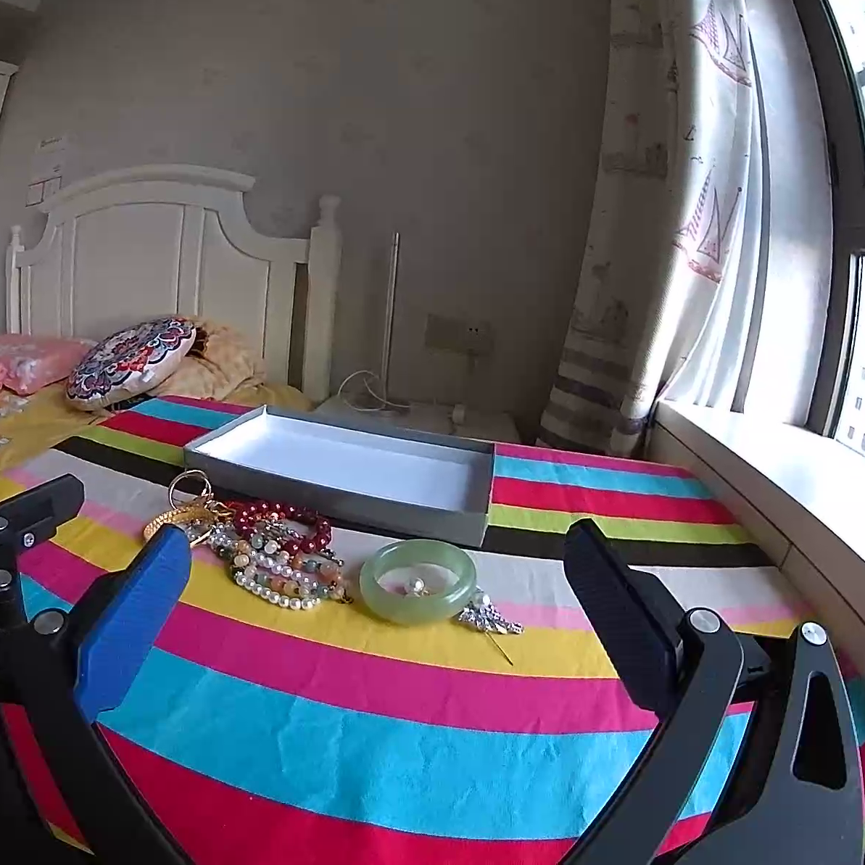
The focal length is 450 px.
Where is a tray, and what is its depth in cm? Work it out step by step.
Pixel: (357, 470)
Opposite edges: (191, 441), (489, 496)
Span in the image = √((489 − 191)² + (496 − 441)²) = 303 px
Physical span ≈ 31.2 cm
Depth = focal length × physical span / span in the image = 450 × 31.2 / 303 = 46.3 cm
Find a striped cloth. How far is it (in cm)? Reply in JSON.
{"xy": [324, 735], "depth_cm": 17.6}
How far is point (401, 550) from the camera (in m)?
0.310
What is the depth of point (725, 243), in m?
0.536
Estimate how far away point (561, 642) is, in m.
0.244
